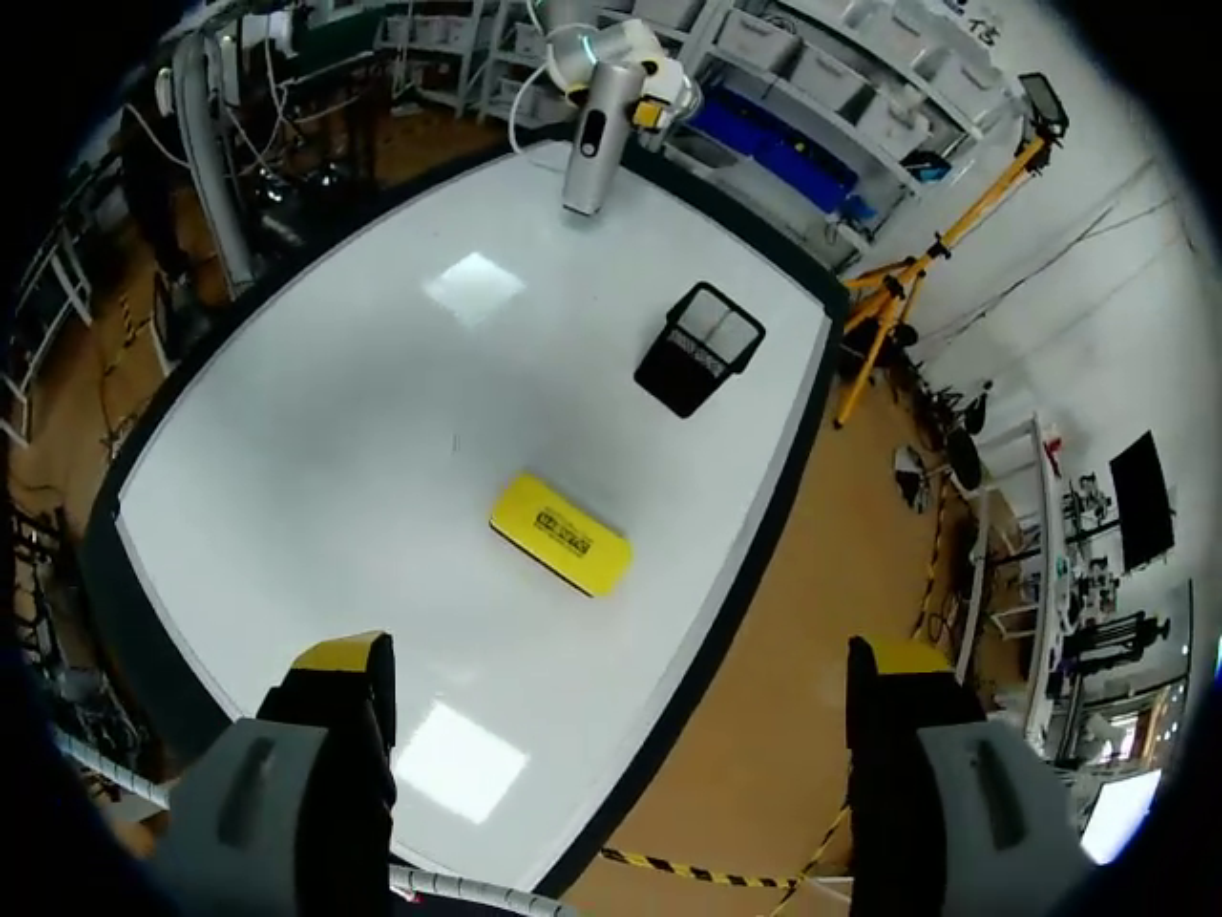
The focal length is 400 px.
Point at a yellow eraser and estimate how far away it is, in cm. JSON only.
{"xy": [558, 533], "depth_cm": 29.8}
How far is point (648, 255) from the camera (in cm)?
47.9
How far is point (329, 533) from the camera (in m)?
0.263
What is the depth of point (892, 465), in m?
1.679
